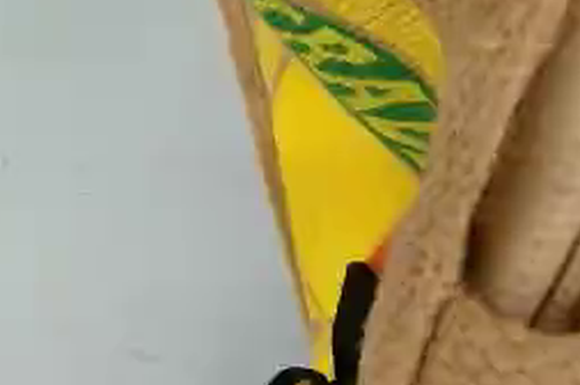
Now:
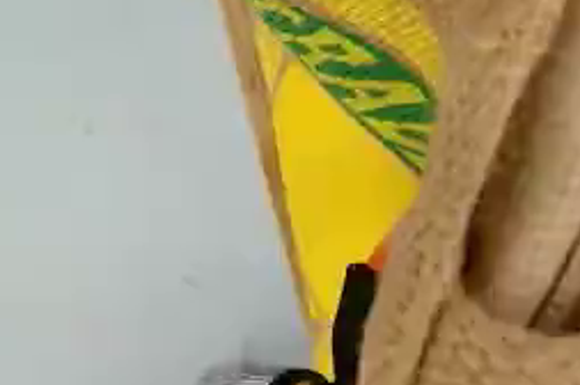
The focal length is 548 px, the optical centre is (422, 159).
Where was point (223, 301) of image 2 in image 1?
[177, 381]
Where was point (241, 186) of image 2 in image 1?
[197, 241]
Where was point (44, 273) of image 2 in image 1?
out of view
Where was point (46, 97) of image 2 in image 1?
out of view
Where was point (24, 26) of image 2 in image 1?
out of view
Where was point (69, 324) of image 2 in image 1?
out of view
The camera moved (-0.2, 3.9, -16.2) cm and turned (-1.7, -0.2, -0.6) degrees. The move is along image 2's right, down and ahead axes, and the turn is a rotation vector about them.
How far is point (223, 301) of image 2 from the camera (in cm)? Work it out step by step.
Match in image 1: (177, 381)
Lens distortion: small
Corrected for the turn = (177, 381) rotated by (1.7, 0.2, 0.6) degrees = (180, 359)
Parallax in y = 359 - 301 = 58 px
Pixels from centre = 359 - 159 = 200 px
Depth = (focal length · move down - pixels from centre · move ahead) / parallax = (548 · 3.9 - 200 · (-16.2)) / 58 = (2137.2 - (-3240)) / 58 = 5377.2 / 58 = 92.7 cm
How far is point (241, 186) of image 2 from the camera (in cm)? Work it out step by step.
Match in image 1: (197, 241)
Lens distortion: small
Corrected for the turn = (197, 241) rotated by (1.7, 0.2, 0.6) degrees = (199, 222)
Parallax in x = 199 - 241 = -42 px
Pixels from centre = 199 - 422 = -223 px
Depth = (focal length · move right - pixels from centre · move ahead) / parallax = (548 · (-0.2) - (-223) · (-16.2)) / (-42) = (-109.6 - 3612.6) / (-42) = -3722.2 / (-42) = 88.6 cm
